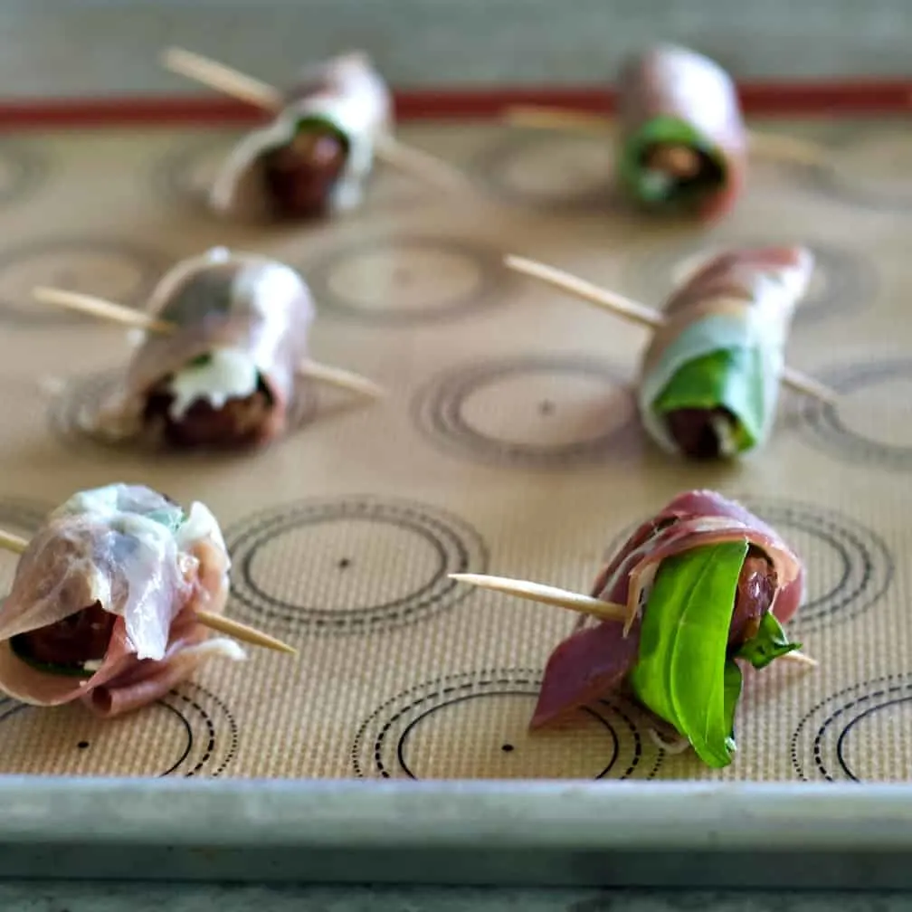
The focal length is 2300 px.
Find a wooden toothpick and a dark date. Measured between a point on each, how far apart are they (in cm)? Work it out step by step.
Wooden toothpick: pixel (573, 603), depth ~ 38.3 cm
Dark date: pixel (70, 639), depth ~ 39.0 cm
Offset across the image ~ 8.5 cm
Depth offset = 39.0 - 38.3 = 0.7 cm
Distance = sqrt(offset across the image**2 + depth offset**2) = sqrt(8.5**2 + 0.7**2) = 8.5 cm
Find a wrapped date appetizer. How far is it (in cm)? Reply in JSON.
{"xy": [678, 619], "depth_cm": 37.8}
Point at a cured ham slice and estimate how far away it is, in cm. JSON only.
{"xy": [638, 584], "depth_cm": 38.3}
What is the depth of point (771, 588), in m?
0.390
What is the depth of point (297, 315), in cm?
49.2
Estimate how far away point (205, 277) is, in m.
0.490
